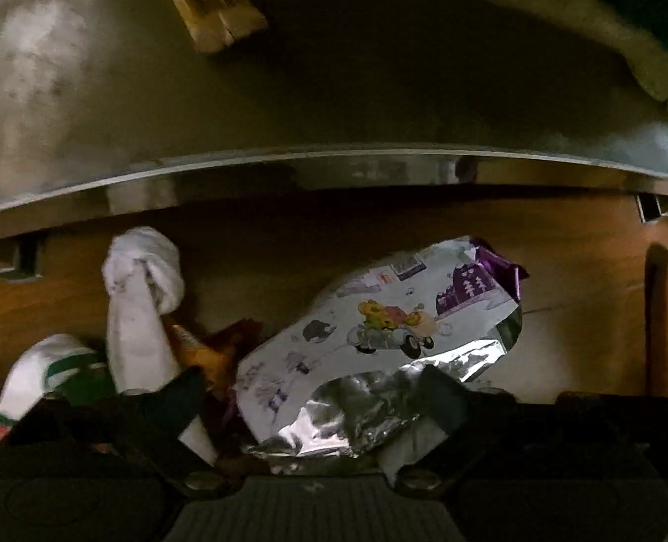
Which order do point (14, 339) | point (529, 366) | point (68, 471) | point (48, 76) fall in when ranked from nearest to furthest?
point (68, 471) → point (48, 76) → point (14, 339) → point (529, 366)

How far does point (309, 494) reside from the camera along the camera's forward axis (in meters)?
0.055

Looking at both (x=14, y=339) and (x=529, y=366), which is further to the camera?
(x=529, y=366)

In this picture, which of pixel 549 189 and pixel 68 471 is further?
pixel 549 189

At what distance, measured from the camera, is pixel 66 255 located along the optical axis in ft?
0.634

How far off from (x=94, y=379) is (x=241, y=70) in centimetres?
16.2

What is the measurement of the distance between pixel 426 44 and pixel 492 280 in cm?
11.9

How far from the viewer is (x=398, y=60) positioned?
5.74 inches

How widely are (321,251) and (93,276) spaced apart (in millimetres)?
145

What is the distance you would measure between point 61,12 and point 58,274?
16.0 centimetres

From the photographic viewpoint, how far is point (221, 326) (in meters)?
0.209

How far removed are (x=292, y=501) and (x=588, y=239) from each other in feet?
1.036

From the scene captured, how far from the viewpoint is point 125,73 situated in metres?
0.121

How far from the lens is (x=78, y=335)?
0.626 ft

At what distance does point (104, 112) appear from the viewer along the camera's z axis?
12.6 cm

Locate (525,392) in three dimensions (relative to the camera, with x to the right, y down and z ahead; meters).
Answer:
(0.140, 0.087, 0.233)

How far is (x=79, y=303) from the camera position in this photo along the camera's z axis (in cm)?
19.2

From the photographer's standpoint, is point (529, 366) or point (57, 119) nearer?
point (57, 119)

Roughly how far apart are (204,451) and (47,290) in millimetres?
145

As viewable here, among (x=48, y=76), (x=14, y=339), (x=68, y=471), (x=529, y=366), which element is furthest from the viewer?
(x=529, y=366)

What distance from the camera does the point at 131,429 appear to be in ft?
0.233

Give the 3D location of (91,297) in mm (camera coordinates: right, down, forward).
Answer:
(-149, 16, 195)

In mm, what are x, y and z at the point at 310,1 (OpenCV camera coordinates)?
(-8, -115, 128)
